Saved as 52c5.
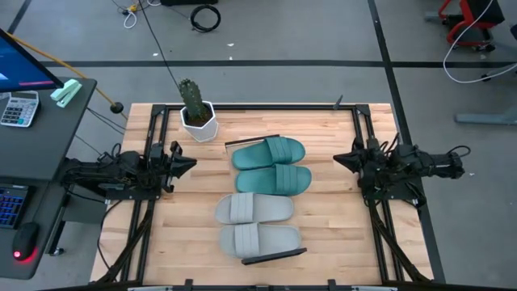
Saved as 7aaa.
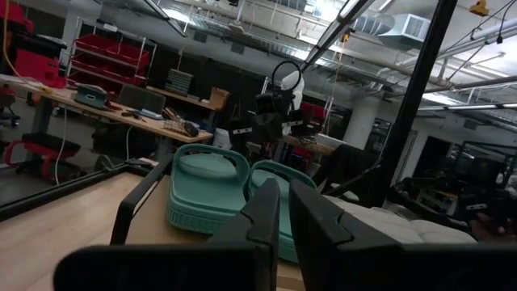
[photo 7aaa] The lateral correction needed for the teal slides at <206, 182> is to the left.
